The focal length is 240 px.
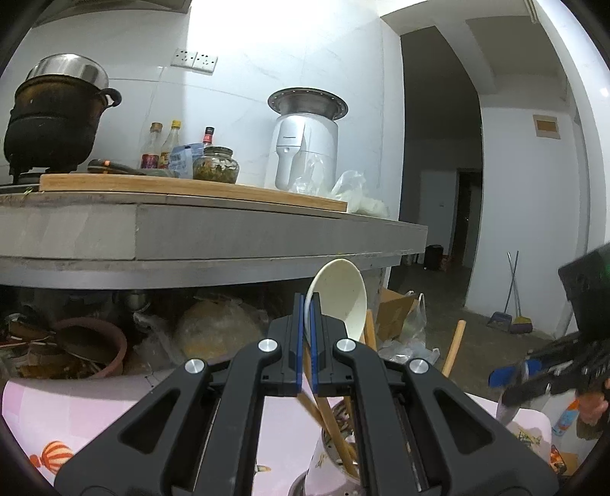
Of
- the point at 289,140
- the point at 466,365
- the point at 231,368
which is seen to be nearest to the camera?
the point at 231,368

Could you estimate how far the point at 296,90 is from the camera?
24.01 inches

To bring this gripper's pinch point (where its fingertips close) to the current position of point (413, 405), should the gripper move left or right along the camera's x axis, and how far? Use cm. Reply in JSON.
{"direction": "right", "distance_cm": 3.3}

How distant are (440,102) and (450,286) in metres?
3.042

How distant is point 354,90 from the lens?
1.070 metres

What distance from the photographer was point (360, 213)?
0.592 meters

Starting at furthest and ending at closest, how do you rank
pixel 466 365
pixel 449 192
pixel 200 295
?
pixel 449 192, pixel 466 365, pixel 200 295

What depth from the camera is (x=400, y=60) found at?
1308 mm

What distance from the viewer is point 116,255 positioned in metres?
0.176

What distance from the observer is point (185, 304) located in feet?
1.673

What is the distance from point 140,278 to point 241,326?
0.851 feet

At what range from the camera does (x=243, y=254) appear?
10.39 inches

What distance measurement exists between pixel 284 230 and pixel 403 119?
5.050 feet

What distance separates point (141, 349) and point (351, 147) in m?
1.186

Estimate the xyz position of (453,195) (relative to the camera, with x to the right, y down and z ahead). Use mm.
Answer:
(2863, -915, 3850)

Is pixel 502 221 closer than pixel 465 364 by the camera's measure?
No

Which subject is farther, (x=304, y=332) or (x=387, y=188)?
(x=387, y=188)

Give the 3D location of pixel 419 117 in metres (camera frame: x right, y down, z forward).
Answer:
(2.172, -2.412, 3.667)

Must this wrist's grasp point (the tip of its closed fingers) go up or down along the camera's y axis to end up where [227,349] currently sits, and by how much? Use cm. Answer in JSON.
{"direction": "down", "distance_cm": 17.2}

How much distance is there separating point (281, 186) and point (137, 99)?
60.5cm

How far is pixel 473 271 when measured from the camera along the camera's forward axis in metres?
2.011

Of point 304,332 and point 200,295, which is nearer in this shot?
point 304,332

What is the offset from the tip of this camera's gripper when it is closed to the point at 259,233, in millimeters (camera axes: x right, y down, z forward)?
(-55, -45, 142)

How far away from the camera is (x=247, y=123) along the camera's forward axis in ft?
2.556

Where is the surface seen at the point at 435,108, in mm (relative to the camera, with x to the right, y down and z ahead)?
(2301, -2394, 3217)

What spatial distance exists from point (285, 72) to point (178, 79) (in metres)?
0.462

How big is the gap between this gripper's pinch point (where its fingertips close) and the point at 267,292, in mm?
629
